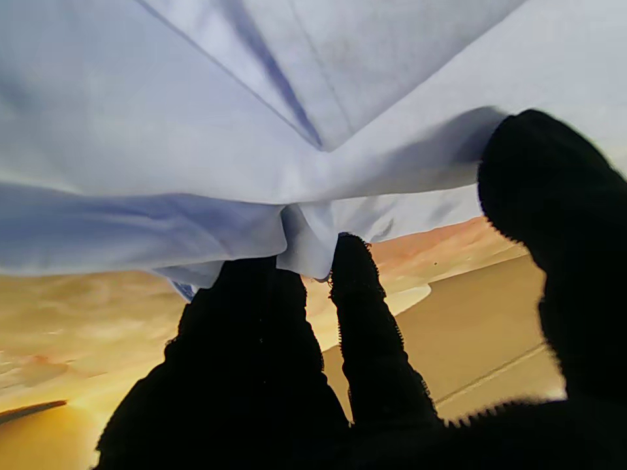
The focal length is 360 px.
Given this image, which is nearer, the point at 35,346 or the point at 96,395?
the point at 35,346

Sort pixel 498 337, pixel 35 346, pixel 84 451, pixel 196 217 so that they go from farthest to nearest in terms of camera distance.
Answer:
pixel 498 337, pixel 84 451, pixel 35 346, pixel 196 217

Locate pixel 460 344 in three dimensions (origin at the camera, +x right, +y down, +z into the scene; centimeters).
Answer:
(10.5, 7.8, 26.1)

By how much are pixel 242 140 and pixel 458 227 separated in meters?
0.151

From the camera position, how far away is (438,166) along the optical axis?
103 millimetres

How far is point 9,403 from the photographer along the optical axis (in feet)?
0.727

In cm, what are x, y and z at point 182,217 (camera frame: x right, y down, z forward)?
(-3.8, -0.5, 10.2)

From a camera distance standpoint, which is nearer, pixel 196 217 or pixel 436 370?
pixel 196 217

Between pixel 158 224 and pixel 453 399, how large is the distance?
219 millimetres

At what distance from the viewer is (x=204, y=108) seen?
0.250 ft

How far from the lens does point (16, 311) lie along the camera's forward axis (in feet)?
0.441

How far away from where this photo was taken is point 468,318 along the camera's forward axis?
274 mm

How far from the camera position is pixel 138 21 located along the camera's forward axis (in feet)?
0.202

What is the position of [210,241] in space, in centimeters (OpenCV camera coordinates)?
(-3.1, 0.2, 10.5)

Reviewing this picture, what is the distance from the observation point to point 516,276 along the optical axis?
295mm

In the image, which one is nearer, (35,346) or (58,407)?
(35,346)

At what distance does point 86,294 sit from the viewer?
0.458ft

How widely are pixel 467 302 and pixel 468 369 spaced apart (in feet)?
0.175

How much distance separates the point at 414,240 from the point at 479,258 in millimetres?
93

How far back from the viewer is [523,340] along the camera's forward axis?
264 mm

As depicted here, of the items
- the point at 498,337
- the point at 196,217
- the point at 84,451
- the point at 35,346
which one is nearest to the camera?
the point at 196,217

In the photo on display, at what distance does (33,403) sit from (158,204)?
0.233 meters
